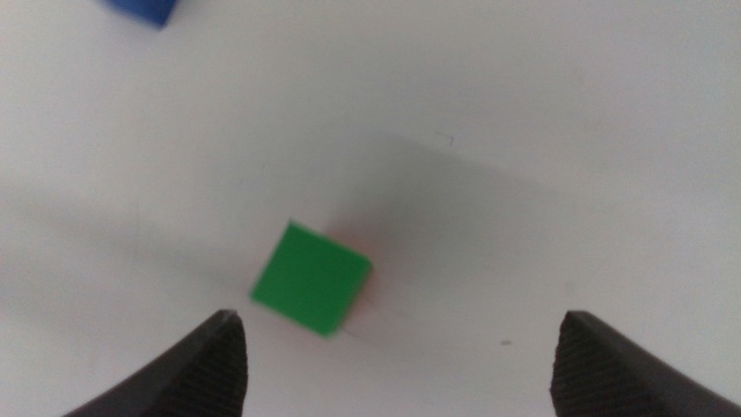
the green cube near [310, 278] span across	5 centimeters.
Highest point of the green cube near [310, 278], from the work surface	10 centimeters.
